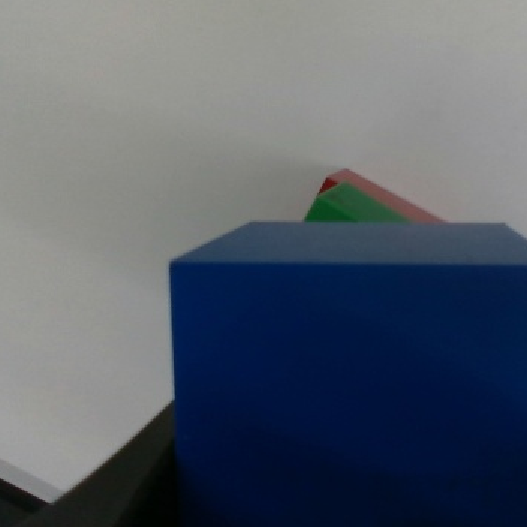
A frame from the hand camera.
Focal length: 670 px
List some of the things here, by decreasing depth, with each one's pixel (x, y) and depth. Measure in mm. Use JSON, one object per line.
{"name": "red block", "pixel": [416, 214], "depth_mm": 239}
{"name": "green block", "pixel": [342, 202], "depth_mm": 180}

